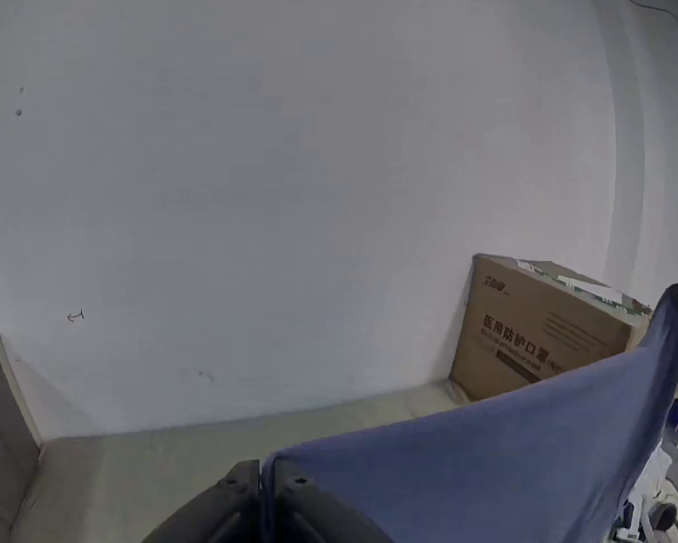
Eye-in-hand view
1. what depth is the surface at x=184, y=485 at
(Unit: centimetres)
58.8
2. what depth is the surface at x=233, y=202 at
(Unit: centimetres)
73.5
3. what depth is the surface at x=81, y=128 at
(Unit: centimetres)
53.4
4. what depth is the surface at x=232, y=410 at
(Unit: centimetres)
86.4
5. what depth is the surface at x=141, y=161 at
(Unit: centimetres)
61.9
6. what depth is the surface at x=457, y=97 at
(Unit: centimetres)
92.5
